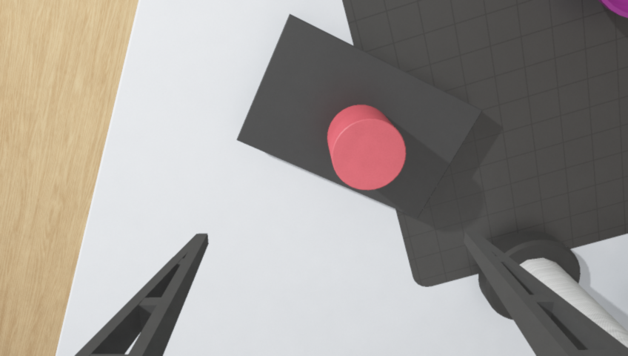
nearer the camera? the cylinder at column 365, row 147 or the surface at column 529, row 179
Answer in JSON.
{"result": "cylinder at column 365, row 147"}
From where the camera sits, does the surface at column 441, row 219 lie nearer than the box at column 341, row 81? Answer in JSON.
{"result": false}
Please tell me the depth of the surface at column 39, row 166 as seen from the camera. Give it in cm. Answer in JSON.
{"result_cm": 121.2}
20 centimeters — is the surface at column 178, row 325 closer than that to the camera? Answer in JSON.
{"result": false}
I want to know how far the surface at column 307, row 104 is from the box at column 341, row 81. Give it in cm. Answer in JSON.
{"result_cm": 3.1}
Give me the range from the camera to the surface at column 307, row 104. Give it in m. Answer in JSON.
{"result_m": 0.334}
